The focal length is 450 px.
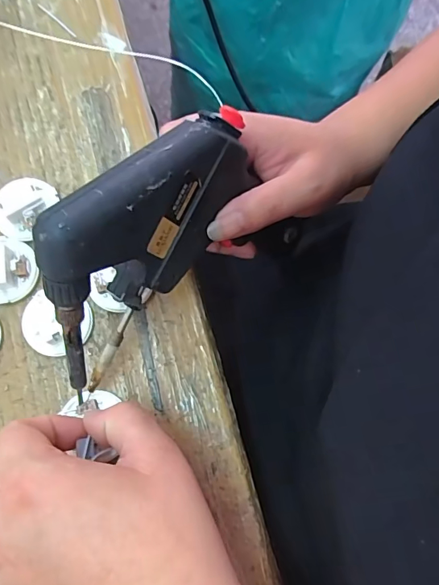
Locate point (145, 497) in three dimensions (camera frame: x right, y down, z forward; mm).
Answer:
(-27, 75, 155)

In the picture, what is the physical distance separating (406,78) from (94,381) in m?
0.271

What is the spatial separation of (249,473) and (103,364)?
0.325 feet

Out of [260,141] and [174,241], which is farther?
[260,141]

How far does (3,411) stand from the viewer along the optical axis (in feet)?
0.781

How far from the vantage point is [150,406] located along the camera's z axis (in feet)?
0.795

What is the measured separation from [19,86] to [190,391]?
22.0cm

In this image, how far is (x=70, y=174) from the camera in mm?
275

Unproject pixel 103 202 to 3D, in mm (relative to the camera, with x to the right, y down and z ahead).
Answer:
(-46, -34, 175)

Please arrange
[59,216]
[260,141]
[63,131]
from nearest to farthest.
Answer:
[59,216], [260,141], [63,131]

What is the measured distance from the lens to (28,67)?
29.3 cm

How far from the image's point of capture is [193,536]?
15.3 cm

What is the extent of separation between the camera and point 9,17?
0.990 feet

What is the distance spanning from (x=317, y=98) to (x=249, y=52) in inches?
5.26

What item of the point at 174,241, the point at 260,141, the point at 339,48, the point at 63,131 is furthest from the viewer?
the point at 339,48

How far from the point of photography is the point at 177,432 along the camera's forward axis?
239 millimetres

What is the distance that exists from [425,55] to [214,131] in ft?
0.616

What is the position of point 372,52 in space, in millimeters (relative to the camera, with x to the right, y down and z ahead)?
(217, -342, 688)

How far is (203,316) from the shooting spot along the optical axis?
0.259 metres

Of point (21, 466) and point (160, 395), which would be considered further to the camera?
point (160, 395)

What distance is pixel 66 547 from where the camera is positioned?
14.2cm

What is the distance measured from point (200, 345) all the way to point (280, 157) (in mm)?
111

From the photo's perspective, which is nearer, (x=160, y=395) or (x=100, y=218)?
(x=100, y=218)
